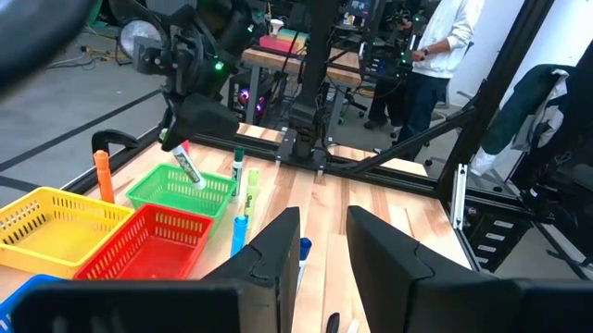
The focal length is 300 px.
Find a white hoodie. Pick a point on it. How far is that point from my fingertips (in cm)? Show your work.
Where the fingertips would meet: pixel (326, 221), depth ≈ 11.0 cm
White hoodie: pixel (454, 19), depth ≈ 179.7 cm
Forward = object depth − fingertip depth = 179.7 − 11.0 = 168.7 cm
Right of the fingertips ≈ 93.4 cm
Down from the fingertips ≈ -92.5 cm
Straight-line distance = √(forward² + right² + down²) = √(168.7² + 93.4² + (-92.5)²) = 213.9 cm
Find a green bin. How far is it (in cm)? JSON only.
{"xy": [165, 189], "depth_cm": 57.7}
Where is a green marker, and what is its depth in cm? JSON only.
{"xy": [254, 172], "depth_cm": 48.4}
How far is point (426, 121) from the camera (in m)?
2.21
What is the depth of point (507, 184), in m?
2.45
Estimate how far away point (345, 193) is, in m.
0.70
